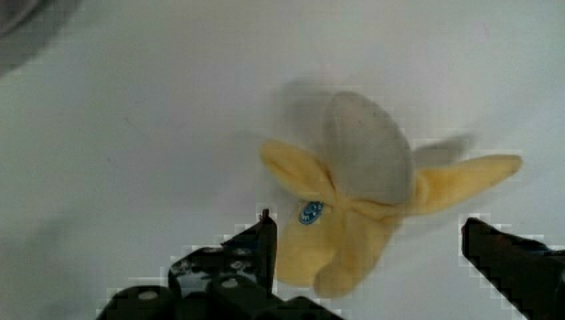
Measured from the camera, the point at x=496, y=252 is 14.5 cm away.
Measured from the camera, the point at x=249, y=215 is 22.4 cm away.
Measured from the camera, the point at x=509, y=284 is 13.7 cm away.
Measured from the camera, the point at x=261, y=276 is 11.5 cm away.
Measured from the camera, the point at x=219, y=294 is 9.7 cm away.
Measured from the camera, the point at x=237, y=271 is 11.1 cm away.
